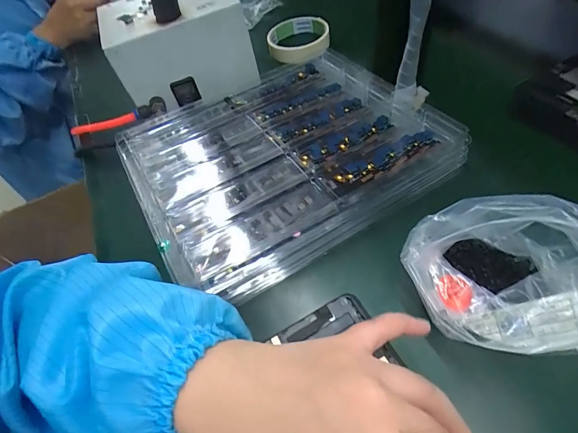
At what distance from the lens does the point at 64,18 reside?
2.149ft

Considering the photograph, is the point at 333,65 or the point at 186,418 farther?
the point at 333,65

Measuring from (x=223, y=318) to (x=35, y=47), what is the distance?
0.702 m

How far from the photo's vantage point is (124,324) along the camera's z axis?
17.8cm

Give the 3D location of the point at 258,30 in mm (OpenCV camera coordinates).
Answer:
(-49, -297, 555)

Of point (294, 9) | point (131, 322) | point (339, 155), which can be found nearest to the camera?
point (131, 322)

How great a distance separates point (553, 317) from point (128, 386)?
24.9 cm

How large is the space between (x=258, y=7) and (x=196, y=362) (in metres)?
0.595

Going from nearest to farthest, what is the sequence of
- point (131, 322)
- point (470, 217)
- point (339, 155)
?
point (131, 322), point (470, 217), point (339, 155)

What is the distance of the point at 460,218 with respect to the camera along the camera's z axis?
225mm

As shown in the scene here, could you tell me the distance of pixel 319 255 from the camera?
0.296 meters

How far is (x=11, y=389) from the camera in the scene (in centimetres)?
22.2

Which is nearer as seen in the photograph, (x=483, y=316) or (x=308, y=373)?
(x=308, y=373)

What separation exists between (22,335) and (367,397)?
228mm

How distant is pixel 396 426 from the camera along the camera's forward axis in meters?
0.144

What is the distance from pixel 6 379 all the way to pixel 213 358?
150 mm

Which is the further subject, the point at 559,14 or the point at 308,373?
the point at 559,14

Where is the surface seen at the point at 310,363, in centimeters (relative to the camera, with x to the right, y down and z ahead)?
(1.0, 7.1, 16.9)

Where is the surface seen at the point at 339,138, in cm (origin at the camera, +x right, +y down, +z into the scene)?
(4.9, -7.6, 33.8)

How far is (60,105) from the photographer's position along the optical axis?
71.8 cm

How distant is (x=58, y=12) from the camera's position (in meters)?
0.657

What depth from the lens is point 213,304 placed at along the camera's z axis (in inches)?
8.13
